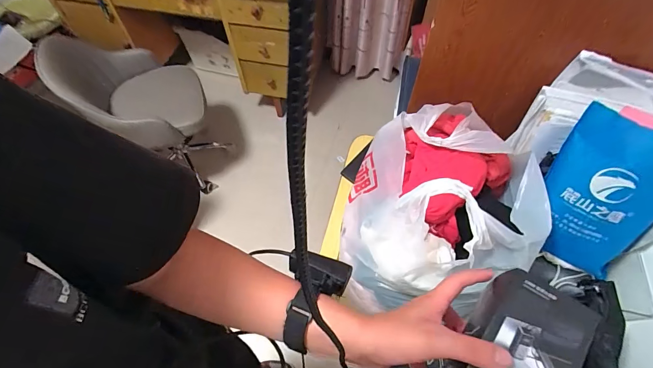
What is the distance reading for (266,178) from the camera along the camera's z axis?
5.710 ft

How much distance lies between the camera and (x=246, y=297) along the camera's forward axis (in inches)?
13.03

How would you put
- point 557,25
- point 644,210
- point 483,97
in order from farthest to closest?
point 483,97 > point 557,25 > point 644,210

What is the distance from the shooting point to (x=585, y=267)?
0.65 m

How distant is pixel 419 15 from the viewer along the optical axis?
1.51 meters

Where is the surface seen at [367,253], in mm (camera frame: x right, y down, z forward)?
(69, 118, 569)

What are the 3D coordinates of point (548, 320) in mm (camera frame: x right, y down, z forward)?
(194, 119, 294)

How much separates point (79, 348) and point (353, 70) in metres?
1.98

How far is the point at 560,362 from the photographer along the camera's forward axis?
27.9 centimetres

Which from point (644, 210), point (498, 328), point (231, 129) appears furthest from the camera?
point (231, 129)

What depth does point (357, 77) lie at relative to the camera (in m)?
2.18

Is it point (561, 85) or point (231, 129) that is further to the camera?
point (231, 129)

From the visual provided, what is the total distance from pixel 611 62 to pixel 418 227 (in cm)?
54.4

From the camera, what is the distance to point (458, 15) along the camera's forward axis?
2.254 ft

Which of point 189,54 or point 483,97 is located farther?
point 189,54

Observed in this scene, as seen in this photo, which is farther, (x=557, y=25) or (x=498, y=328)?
(x=557, y=25)

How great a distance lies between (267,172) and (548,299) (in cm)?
153.6

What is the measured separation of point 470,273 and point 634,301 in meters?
0.47

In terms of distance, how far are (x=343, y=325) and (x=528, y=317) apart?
16.4 centimetres

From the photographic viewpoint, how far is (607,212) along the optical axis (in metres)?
0.57

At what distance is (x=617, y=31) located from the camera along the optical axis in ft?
2.05

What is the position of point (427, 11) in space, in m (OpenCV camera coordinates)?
(0.387, -0.659, 1.281)

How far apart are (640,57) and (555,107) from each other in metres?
0.18
